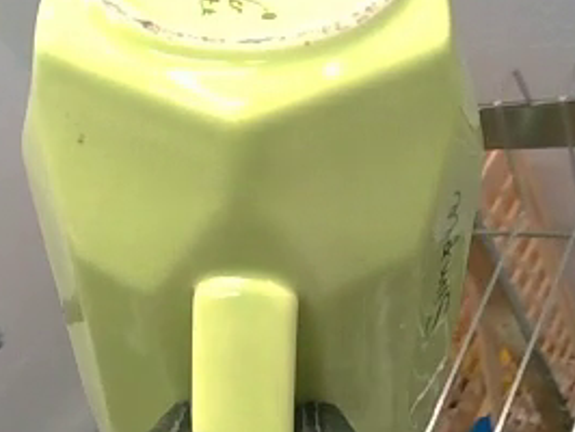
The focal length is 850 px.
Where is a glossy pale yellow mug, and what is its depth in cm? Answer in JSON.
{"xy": [256, 150], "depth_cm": 10.8}
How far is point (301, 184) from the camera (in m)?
0.11
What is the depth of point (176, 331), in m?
0.13
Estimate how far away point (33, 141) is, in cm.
12.3
